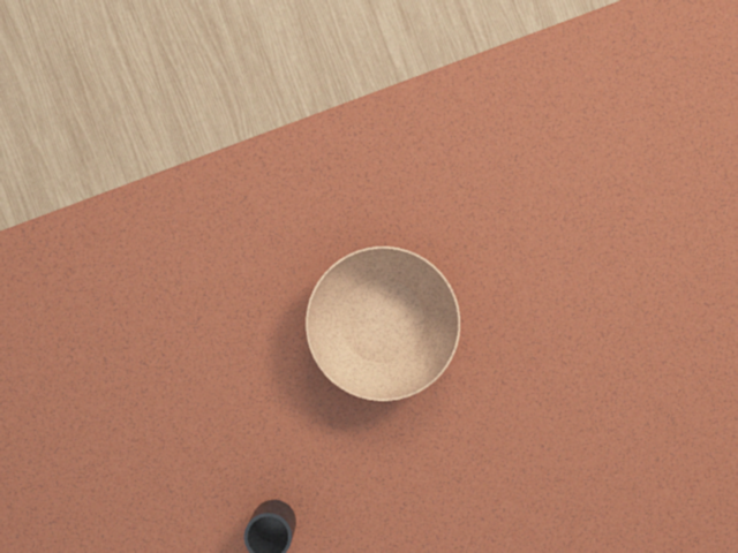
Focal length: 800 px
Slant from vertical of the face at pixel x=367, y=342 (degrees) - 90 deg
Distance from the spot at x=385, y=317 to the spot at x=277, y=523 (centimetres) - 17.6cm
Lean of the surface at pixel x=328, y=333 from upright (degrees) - 44 deg
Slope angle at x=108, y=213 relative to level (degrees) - 0 deg
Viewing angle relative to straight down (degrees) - 1 deg
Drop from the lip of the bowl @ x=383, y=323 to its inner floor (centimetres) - 4.0cm
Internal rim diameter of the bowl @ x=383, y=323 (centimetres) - 10.7cm
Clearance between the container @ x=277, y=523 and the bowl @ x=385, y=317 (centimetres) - 10.2cm
